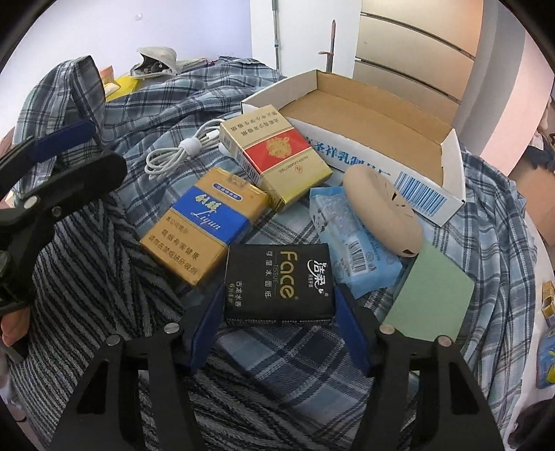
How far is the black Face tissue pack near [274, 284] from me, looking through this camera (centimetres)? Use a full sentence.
From where the picture was taken, the black Face tissue pack near [274, 284] is about 11.5 cm away.

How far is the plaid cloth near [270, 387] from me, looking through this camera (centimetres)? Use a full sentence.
From where the picture was taken, the plaid cloth near [270, 387] is about 9.4 cm away.

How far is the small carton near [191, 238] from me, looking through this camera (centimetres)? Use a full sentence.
From where the picture was taken, the small carton near [191, 238] is about 12.9 cm away.

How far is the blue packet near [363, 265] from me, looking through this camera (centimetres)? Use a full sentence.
From where the picture was taken, the blue packet near [363, 265] is about 11.8 cm away.

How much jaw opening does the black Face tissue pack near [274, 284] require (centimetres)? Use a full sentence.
The width across the black Face tissue pack near [274, 284] works out to 6.0 cm.

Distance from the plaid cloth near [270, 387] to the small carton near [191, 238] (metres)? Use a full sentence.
The direct distance between the small carton near [191, 238] and the plaid cloth near [270, 387] works out to 0.102 m.

